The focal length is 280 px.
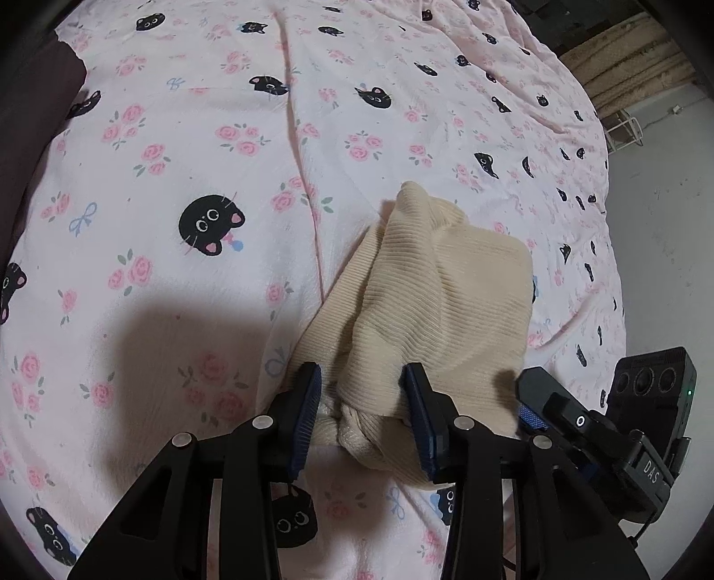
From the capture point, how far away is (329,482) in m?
0.100

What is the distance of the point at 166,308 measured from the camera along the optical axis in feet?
0.294

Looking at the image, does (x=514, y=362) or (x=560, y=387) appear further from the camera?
(x=514, y=362)

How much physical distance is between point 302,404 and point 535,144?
485 millimetres

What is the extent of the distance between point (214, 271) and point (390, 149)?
0.142m

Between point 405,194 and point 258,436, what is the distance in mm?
126

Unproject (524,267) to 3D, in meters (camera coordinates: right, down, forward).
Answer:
(0.096, -0.020, 0.137)

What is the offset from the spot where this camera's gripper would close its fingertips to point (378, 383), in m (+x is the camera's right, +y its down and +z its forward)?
(0.008, -0.004, -0.028)

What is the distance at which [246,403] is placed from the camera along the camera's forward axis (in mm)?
96

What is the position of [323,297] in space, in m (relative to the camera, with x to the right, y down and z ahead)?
(-0.015, -0.002, 0.122)

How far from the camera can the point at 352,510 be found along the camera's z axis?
100mm

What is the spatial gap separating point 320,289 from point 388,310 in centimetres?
3.2

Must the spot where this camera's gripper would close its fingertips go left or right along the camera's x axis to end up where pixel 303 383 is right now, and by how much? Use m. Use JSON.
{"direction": "left", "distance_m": 0.020}

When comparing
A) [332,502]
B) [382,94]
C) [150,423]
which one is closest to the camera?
[150,423]

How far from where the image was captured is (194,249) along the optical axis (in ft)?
0.329

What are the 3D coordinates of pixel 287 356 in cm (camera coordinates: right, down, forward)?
(-2.9, 2.2, 10.8)

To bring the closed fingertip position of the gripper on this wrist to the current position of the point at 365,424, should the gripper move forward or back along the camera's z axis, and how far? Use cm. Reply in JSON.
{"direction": "back", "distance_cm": 2.6}

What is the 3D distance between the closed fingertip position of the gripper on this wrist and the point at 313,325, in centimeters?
3.5

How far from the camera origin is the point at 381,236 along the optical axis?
0.446ft

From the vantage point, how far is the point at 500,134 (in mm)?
263

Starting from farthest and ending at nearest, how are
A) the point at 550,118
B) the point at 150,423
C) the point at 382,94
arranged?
1. the point at 550,118
2. the point at 382,94
3. the point at 150,423

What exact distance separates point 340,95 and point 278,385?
0.652ft

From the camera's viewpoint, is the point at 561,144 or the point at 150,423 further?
the point at 561,144

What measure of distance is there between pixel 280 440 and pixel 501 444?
2.63 inches

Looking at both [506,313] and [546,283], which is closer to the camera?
[506,313]

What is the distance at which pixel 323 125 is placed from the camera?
0.147 metres

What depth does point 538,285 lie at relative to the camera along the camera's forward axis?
0.706ft
